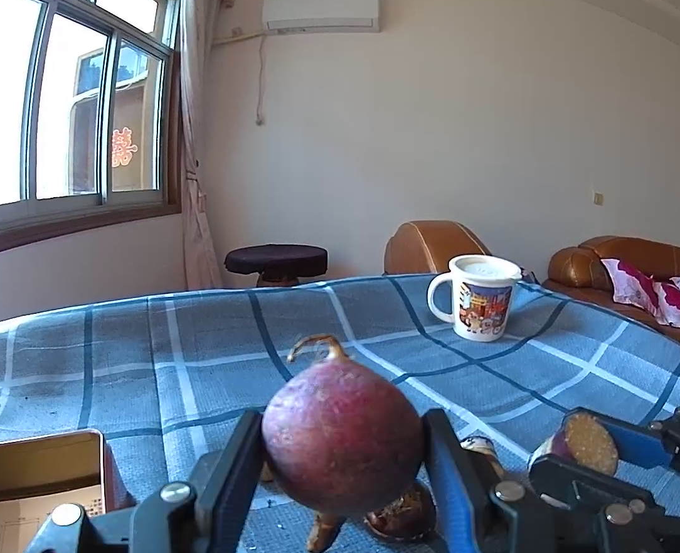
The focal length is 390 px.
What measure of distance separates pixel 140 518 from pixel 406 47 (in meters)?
2.822

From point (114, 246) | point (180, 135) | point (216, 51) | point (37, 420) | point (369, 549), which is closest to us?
point (369, 549)

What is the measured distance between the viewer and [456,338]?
1.637 ft

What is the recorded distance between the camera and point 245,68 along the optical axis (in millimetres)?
2385

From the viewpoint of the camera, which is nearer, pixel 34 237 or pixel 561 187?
pixel 34 237

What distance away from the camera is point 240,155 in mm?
2519

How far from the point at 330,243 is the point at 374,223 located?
32.6cm

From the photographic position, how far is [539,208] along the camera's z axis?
2.466 meters

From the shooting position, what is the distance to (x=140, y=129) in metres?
1.983

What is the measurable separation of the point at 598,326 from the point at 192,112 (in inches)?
94.09

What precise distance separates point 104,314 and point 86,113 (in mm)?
1626

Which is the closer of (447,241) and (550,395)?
(550,395)

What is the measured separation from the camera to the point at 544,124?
2334 millimetres

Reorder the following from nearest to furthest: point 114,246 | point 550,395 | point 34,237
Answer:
1. point 550,395
2. point 34,237
3. point 114,246

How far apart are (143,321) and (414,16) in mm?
2753

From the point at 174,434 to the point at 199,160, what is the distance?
7.960 feet

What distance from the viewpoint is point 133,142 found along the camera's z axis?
1.920m

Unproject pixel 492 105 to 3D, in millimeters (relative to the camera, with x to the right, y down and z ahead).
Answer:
(1042, -1214, 2340)

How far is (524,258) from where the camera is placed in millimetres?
2550

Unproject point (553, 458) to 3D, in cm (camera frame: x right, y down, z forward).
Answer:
(8.3, 6.8, 11.9)

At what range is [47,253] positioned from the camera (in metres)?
1.150

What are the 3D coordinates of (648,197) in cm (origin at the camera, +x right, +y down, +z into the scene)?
(253.2, -74.4, 236.5)

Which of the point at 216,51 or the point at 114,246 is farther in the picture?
the point at 216,51
